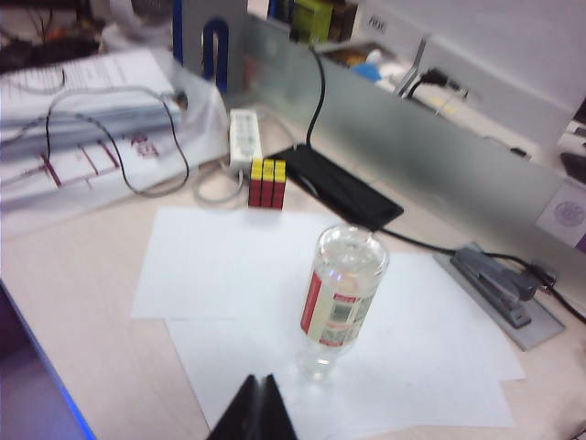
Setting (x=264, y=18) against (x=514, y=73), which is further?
(x=264, y=18)

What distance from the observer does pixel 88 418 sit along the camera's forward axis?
1.377 ft

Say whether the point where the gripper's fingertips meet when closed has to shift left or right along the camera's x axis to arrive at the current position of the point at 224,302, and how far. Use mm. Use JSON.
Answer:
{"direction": "left", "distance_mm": 87}

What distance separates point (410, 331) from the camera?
54.8cm

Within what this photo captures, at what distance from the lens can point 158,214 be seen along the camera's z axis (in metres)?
0.647

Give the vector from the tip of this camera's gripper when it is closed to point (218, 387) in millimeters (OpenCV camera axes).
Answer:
(-79, 148, 363)

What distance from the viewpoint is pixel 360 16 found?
99.7 cm

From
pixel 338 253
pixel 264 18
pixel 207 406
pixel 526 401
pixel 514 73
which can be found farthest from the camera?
pixel 264 18

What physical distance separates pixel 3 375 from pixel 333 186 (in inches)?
45.07

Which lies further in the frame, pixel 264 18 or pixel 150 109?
pixel 264 18

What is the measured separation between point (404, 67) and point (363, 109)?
398mm

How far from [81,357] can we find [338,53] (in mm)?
940

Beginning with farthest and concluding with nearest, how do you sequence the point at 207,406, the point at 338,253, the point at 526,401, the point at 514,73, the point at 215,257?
the point at 514,73 → the point at 215,257 → the point at 526,401 → the point at 207,406 → the point at 338,253

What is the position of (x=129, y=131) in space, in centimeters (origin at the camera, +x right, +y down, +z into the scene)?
(-29.4, -15.1, 72.7)

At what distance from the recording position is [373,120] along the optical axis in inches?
29.90

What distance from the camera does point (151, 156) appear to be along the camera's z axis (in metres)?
0.705

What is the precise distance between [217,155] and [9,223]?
1.068ft

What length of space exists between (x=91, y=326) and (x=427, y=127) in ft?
1.862

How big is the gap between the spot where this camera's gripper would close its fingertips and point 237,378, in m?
0.404

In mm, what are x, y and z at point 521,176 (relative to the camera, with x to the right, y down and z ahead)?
(324, -61, 607)

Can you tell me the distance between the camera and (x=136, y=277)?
0.554m

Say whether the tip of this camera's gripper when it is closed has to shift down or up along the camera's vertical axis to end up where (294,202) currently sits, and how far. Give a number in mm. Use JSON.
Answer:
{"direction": "up", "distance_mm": 66}

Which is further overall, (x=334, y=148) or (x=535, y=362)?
(x=334, y=148)

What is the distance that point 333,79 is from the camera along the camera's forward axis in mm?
782

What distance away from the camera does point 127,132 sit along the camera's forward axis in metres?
0.727

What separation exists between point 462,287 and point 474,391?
16.4 centimetres

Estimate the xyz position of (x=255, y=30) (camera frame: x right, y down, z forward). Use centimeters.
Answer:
(-8.9, -39.4, 87.7)
